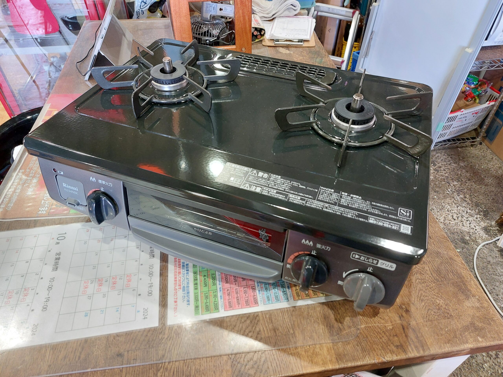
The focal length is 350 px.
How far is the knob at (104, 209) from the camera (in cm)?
52.8
